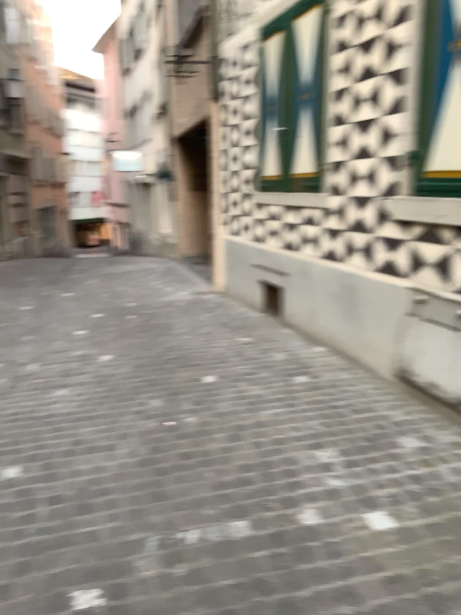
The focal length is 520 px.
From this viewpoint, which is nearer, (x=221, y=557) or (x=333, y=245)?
(x=221, y=557)

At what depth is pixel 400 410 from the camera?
3186mm

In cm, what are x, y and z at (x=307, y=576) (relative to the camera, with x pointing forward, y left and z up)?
(188, -28, -98)

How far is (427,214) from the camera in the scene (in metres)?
3.12

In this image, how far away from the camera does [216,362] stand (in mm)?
4176

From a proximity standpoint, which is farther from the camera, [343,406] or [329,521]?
[343,406]

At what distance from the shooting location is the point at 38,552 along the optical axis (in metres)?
2.06

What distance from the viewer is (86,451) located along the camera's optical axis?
2.80m

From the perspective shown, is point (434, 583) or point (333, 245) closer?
point (434, 583)

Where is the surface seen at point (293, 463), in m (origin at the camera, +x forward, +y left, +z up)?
(2.62, -0.31, -0.80)

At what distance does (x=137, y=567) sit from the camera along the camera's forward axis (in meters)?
1.95

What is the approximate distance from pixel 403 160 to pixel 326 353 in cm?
172

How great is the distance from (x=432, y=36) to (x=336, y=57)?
3.98 ft

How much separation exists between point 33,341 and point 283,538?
3526 millimetres

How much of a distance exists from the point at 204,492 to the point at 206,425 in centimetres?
70

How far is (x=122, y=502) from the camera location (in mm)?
2344

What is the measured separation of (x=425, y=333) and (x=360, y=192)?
3.99ft

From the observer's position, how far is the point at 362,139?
377cm

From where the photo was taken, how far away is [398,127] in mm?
3359

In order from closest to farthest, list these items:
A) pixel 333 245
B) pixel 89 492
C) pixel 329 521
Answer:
1. pixel 329 521
2. pixel 89 492
3. pixel 333 245

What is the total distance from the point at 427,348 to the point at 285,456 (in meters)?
1.19

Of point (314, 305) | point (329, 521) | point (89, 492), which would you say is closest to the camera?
point (329, 521)

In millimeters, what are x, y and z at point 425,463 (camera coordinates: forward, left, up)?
(2586, -966, -788)
